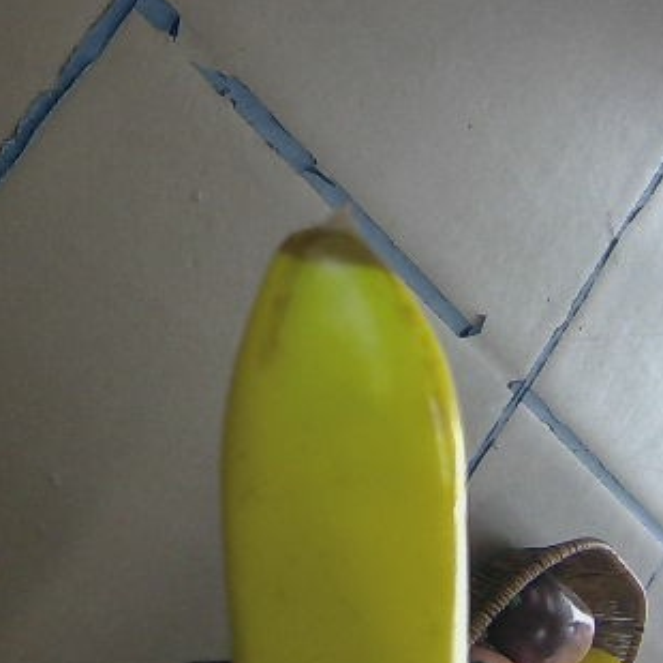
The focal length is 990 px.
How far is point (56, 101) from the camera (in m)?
0.339
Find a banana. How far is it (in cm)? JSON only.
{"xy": [341, 465], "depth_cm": 15.6}
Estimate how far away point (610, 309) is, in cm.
66.3
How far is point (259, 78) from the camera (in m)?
0.395
